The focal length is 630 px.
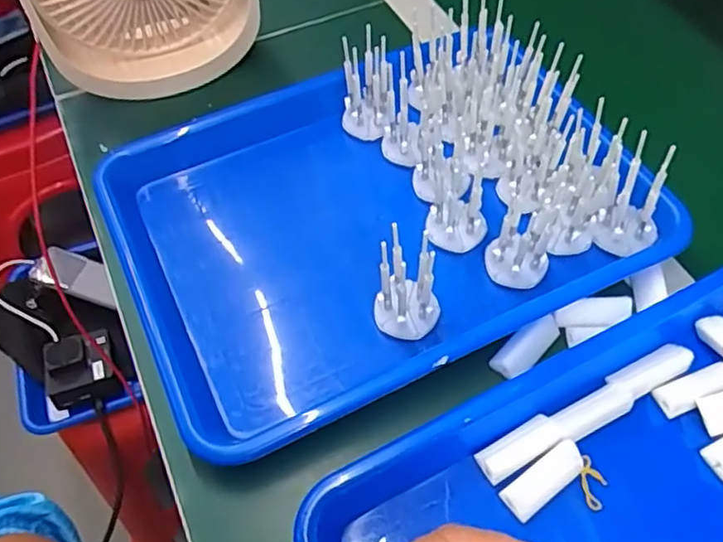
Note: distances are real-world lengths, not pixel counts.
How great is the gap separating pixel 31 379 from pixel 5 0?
0.60 m

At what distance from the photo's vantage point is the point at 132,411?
0.73 meters

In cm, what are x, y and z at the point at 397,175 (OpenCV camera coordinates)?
(2.7, -6.9, 45.8)

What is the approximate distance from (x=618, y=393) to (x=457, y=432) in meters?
0.09

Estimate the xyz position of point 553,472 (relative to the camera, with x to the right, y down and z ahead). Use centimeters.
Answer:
(10.1, 10.6, 32.8)

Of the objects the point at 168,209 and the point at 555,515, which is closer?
the point at 555,515

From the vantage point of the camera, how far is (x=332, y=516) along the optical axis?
0.31 meters

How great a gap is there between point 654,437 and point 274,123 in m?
0.33

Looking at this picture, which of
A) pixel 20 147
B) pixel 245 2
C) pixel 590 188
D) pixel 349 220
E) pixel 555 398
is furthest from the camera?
pixel 20 147

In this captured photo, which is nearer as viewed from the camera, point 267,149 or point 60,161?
point 267,149

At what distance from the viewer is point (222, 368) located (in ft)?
1.24

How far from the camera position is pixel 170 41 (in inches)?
20.63

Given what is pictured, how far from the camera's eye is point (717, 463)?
0.33 metres

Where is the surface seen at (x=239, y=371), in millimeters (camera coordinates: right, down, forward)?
(-72, 60, 377)

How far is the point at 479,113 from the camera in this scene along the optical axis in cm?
45.2

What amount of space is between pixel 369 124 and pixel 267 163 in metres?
0.08

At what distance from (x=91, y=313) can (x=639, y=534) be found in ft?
2.14

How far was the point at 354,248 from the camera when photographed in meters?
0.43

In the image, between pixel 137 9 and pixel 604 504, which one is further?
pixel 137 9

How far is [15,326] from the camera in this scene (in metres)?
0.76

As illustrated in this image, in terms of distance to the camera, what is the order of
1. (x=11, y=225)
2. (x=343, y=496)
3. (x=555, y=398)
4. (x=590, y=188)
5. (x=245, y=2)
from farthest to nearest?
(x=11, y=225) → (x=245, y=2) → (x=590, y=188) → (x=555, y=398) → (x=343, y=496)

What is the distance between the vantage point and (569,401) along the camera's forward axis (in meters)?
0.35

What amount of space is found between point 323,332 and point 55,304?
538 mm
